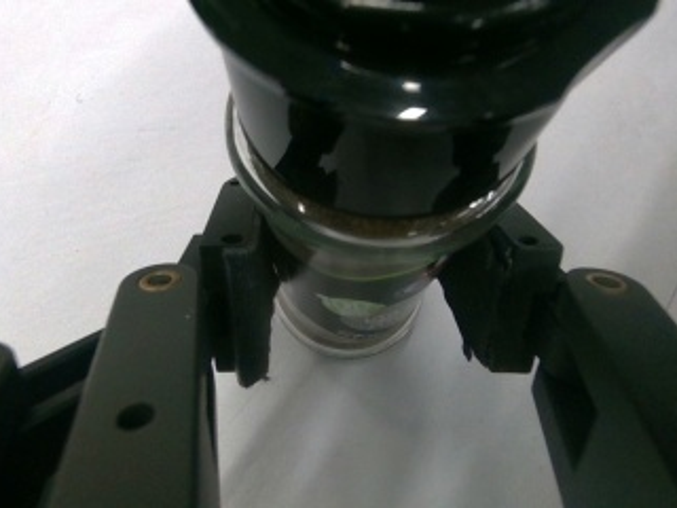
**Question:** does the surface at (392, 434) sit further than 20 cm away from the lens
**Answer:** no

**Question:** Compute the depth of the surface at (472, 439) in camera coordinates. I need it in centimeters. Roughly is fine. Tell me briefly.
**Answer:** Maybe 12 cm.

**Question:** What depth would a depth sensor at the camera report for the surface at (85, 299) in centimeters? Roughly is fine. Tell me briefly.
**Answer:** The depth is 13 cm.

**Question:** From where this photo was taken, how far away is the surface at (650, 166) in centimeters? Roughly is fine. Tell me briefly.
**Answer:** Looks like 15 cm.

